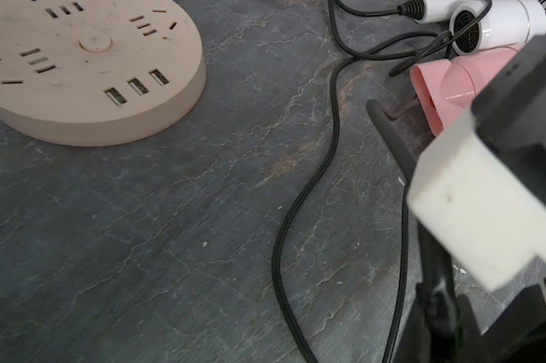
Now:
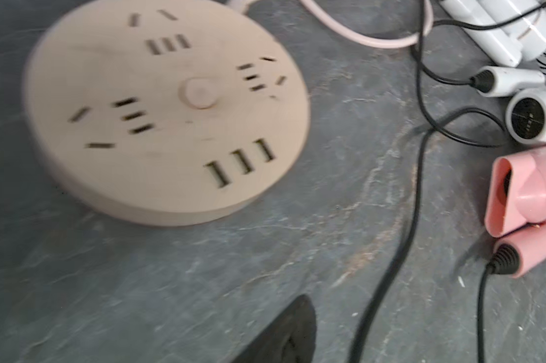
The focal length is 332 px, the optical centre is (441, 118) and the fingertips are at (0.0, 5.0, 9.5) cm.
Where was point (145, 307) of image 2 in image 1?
[82, 202]
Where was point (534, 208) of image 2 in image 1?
[466, 103]
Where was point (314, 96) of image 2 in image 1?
[226, 43]
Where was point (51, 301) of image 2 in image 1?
[7, 199]
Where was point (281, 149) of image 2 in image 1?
[175, 75]
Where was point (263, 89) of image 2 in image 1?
[155, 33]
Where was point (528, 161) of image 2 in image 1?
[443, 62]
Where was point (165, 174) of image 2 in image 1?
[69, 98]
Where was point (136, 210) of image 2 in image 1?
[46, 123]
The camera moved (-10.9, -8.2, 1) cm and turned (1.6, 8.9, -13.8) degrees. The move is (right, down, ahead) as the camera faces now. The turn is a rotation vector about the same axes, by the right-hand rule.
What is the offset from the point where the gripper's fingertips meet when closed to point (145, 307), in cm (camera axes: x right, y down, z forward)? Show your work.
Same point in image 1: (82, 202)
Lens distortion: small
Without the rotation = (82, 202) rotated by (-1.6, -8.9, 13.8) degrees = (-70, 116)
Parallax in x = -70 - 145 = -215 px
Pixels from centre = -70 - 441 = -511 px
Depth = (focal length * move right - pixels from centre * move ahead) / parallax = (332 * (-10.9) - (-511) * 1) / (-215) = (-3618.8 - (-511)) / (-215) = -3107.8 / (-215) = 14.5 cm
Right of the camera: about -13.0 cm
Down from the camera: about 7.7 cm
From the fingertips = (right, down, depth) - fingertips = (-13.0, 7.7, 14.5) - (0.0, 5.0, 9.5) = (-13.0, 2.7, 5.0) cm
Between the fingers? no
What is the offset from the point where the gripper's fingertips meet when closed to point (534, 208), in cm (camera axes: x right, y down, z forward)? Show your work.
Same point in image 1: (466, 103)
Lens distortion: small
Without the rotation = (466, 103) rotated by (-1.6, -8.9, 13.8) degrees = (417, 112)
Parallax in x = 417 - 534 = -117 px
Pixels from centre = 417 - 441 = -24 px
Depth = (focal length * move right - pixels from centre * move ahead) / parallax = (332 * (-10.9) - (-24) * 1) / (-117) = (-3618.8 - (-24)) / (-117) = -3594.8 / (-117) = 30.7 cm
Right of the camera: about 8.6 cm
Down from the camera: about 7.8 cm
From the fingertips = (right, down, depth) - fingertips = (8.6, 7.8, 30.7) - (0.0, 5.0, 9.5) = (8.6, 2.8, 21.2) cm
Between the fingers? no
